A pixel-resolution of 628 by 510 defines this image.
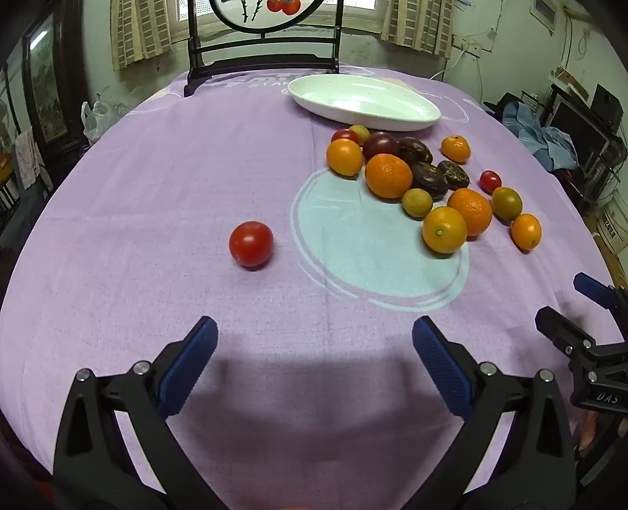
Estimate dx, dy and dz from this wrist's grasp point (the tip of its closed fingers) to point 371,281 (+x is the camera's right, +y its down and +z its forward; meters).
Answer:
(0.039, -0.012, 0.028)

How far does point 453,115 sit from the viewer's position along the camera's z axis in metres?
0.371

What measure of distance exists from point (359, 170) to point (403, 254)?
96 mm

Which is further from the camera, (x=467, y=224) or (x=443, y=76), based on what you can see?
(x=443, y=76)

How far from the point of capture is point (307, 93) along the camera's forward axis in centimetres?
36.2

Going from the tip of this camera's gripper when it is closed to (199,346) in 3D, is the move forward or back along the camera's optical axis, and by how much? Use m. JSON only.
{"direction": "back", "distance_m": 0.040}

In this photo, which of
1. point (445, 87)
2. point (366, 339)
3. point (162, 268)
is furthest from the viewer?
point (445, 87)

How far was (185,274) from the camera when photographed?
0.504 ft

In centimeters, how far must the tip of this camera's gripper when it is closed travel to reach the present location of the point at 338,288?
3.0

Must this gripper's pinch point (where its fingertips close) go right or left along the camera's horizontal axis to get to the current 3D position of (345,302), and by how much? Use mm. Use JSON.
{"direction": "right", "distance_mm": 21}

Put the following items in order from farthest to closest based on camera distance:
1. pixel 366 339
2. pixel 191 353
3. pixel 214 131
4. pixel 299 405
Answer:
1. pixel 214 131
2. pixel 366 339
3. pixel 299 405
4. pixel 191 353

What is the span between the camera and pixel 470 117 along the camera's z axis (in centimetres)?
38.4

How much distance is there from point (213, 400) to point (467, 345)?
16.1cm

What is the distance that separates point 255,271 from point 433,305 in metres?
0.124

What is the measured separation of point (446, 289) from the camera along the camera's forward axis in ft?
0.514

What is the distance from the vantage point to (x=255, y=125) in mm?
286

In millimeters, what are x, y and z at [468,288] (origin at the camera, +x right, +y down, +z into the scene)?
(120, 31, 158)

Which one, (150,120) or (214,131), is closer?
(214,131)

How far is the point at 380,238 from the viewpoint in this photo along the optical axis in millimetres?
184

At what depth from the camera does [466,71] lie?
0.828 m

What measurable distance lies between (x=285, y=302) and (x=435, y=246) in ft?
0.380

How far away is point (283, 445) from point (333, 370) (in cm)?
5.2

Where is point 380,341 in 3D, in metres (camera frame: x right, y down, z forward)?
(0.040, 0.055, 0.133)

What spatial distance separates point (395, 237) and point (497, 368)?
13.5 cm

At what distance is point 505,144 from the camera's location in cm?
33.5

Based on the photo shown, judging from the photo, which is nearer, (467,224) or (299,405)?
(299,405)

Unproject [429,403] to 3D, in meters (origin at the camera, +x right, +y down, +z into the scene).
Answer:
(0.067, 0.091, 0.107)
